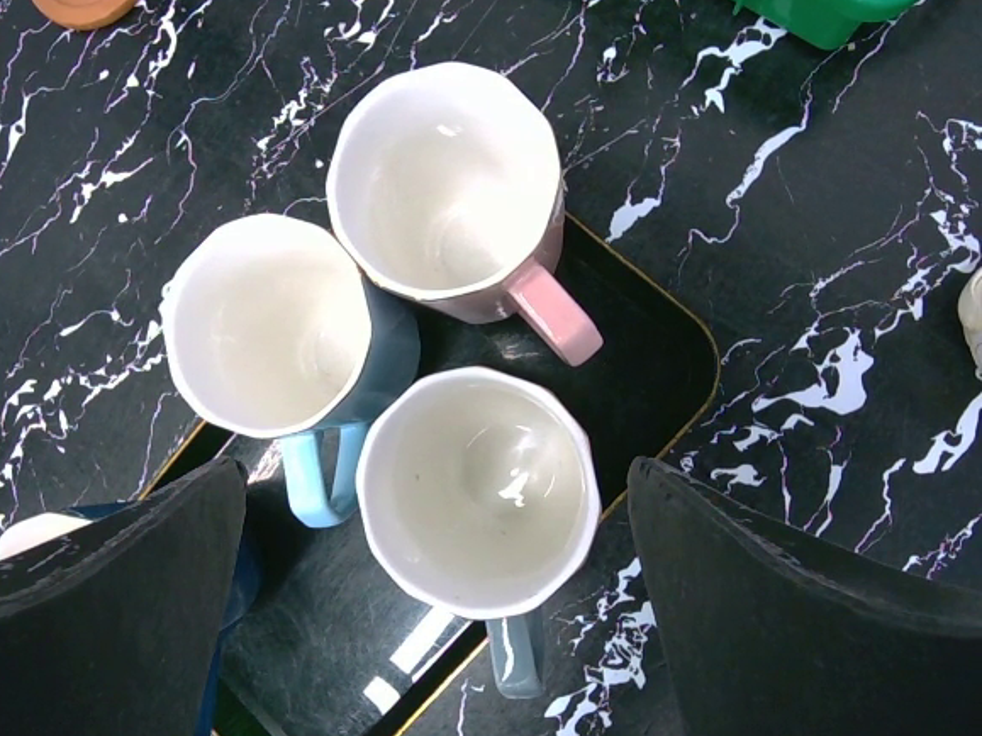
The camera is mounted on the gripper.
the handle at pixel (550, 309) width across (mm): 17
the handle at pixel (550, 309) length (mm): 38
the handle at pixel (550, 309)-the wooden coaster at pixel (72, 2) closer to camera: handle
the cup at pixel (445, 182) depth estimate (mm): 298
